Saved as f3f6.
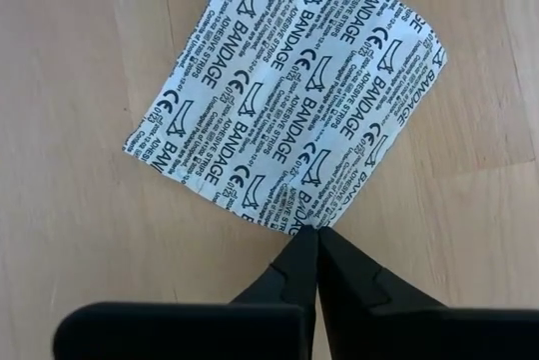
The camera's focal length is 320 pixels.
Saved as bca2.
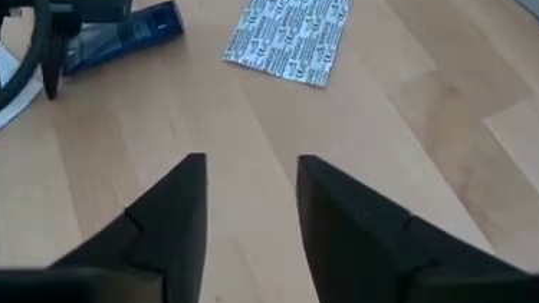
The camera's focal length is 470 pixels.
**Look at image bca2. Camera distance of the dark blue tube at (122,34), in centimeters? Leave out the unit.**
36.5

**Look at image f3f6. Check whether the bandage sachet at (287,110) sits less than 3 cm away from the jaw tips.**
nope

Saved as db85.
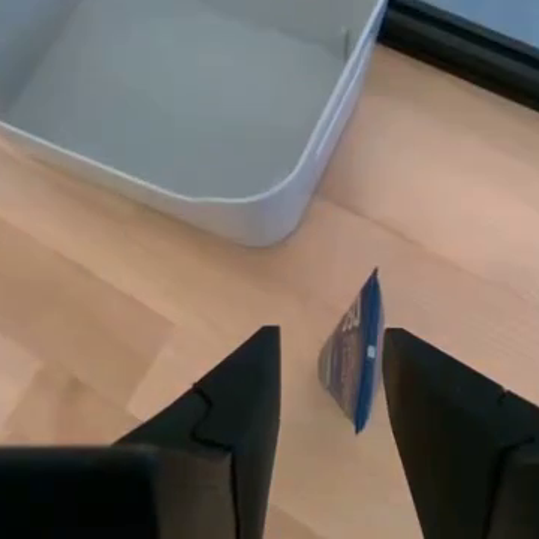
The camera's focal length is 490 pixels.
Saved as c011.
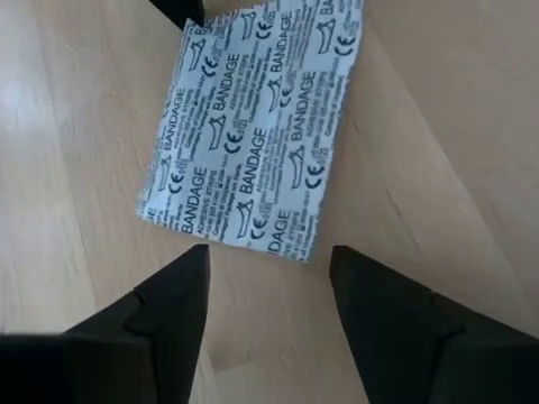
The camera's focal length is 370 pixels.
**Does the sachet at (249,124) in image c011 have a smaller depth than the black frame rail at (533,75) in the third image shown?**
yep

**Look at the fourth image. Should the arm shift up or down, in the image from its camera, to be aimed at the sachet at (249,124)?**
up

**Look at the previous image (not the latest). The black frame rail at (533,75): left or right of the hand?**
right

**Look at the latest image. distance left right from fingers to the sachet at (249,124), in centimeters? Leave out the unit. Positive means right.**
-0.8

